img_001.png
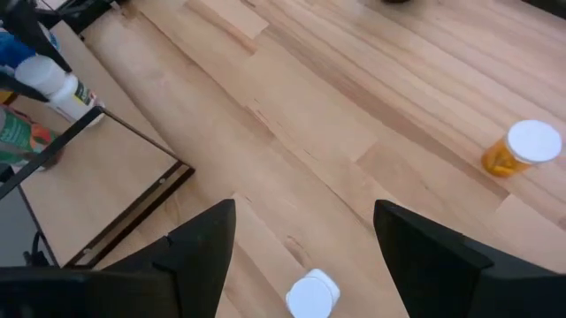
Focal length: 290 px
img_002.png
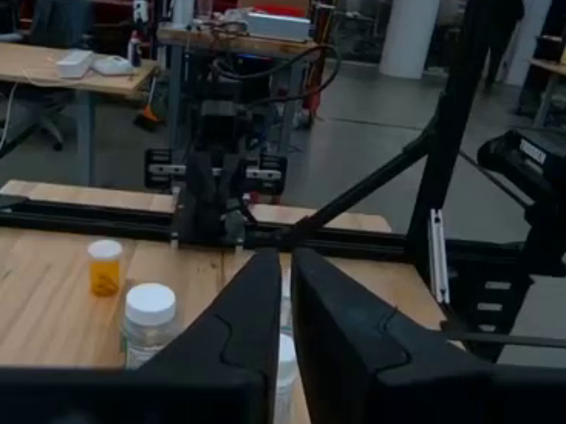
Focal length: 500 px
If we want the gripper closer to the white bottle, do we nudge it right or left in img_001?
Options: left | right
left
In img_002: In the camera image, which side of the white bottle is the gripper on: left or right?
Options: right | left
right
